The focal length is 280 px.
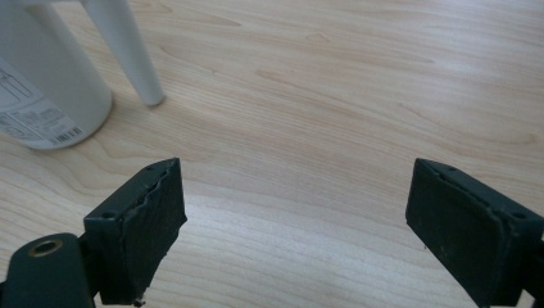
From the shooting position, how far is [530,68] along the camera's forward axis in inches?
9.42

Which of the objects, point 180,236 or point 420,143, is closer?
point 180,236

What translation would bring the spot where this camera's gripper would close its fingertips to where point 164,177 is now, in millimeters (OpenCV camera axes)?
(-41, 1, -30)

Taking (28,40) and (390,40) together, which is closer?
(28,40)

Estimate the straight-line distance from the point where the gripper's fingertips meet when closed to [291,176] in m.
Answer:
0.08

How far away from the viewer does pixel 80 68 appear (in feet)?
0.56

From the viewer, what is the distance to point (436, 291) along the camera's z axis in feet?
0.51

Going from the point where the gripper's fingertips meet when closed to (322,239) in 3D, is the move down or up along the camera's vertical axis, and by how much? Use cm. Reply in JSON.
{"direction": "down", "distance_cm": 4.5}

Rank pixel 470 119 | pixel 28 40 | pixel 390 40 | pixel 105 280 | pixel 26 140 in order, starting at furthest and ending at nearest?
pixel 390 40, pixel 470 119, pixel 26 140, pixel 28 40, pixel 105 280

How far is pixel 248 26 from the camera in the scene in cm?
26.2

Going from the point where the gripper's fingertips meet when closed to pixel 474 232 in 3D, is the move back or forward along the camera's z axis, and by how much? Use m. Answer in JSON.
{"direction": "back", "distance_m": 0.044}

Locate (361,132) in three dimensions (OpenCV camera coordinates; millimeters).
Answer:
(66, -15, 205)

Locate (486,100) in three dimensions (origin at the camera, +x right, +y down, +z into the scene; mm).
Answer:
(173, -43, 222)

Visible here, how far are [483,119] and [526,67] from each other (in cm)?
8.1

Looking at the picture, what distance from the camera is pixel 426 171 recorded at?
8.6 cm

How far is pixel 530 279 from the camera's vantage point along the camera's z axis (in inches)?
2.38

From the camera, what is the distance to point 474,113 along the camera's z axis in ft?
0.71

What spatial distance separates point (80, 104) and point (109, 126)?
30 millimetres

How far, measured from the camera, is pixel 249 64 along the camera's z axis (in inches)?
9.34

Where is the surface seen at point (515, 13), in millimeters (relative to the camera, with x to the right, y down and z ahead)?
(241, -139, 275)

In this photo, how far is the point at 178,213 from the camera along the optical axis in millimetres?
93

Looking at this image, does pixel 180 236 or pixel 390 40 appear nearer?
pixel 180 236

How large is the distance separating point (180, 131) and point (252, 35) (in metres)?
0.12

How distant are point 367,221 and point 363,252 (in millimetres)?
19

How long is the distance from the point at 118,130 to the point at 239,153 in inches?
3.60

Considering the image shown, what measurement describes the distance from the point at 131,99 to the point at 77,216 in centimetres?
9.4

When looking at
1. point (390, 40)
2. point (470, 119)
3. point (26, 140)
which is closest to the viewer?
point (26, 140)
